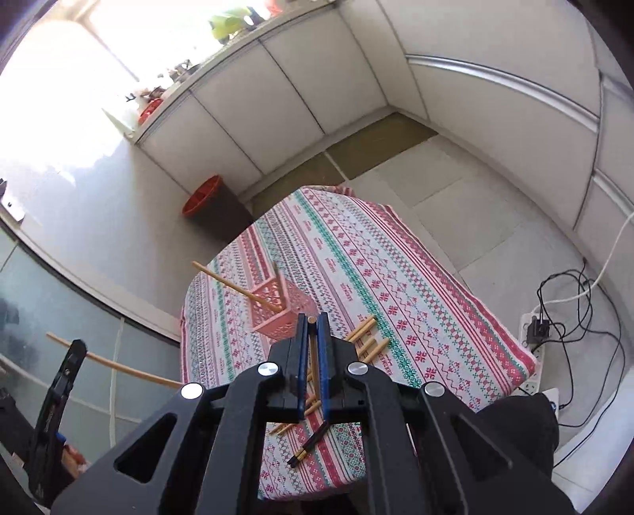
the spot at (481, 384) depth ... 8.9 in
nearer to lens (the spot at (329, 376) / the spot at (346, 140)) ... The spot at (329, 376)
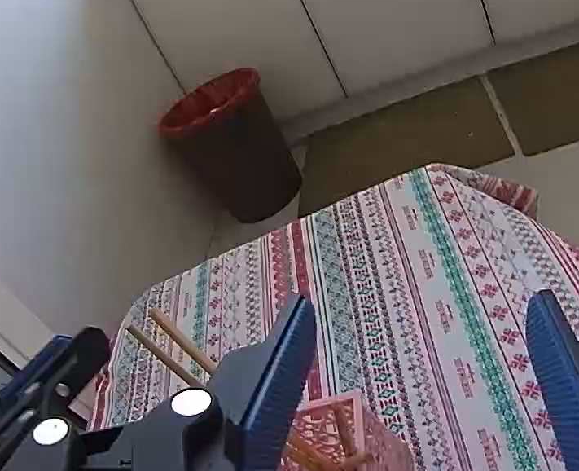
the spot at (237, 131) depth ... 41.9 in
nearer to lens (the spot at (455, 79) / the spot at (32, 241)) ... The spot at (32, 241)
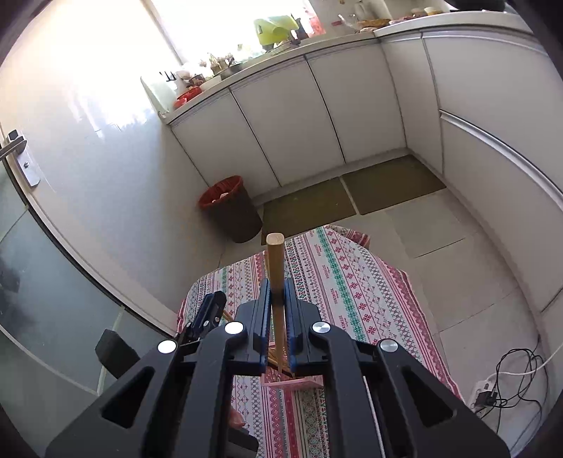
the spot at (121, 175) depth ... 25.0 in
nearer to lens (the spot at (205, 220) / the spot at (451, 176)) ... The spot at (451, 176)
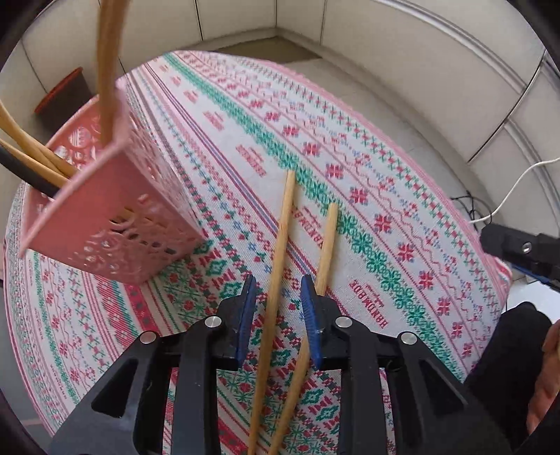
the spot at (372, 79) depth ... 23.2 in
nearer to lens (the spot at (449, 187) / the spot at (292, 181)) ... The spot at (292, 181)
